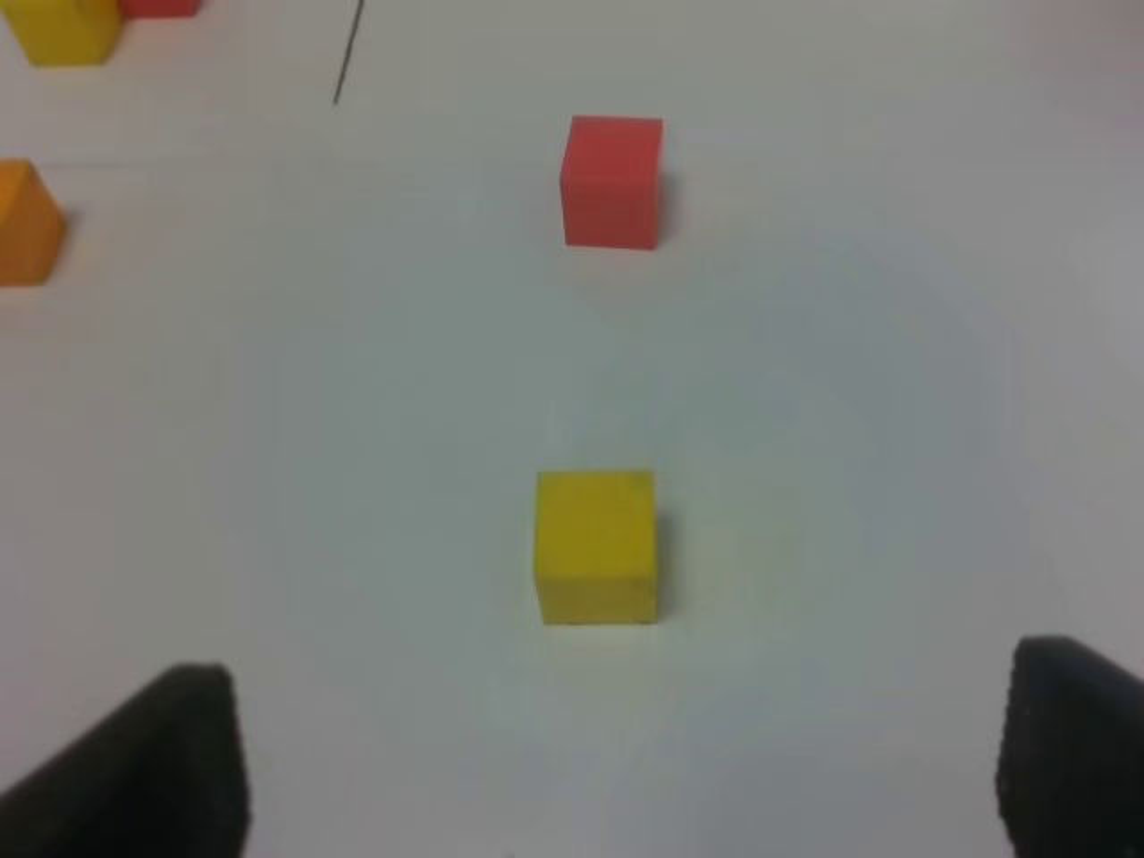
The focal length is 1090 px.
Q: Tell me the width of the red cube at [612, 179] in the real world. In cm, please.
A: around 4.1 cm
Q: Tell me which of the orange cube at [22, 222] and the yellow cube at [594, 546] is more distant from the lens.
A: the orange cube
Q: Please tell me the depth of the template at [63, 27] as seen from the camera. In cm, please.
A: around 56.5 cm
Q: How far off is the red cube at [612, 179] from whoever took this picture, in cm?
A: around 45.6 cm
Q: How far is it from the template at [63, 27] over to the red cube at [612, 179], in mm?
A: around 316 mm
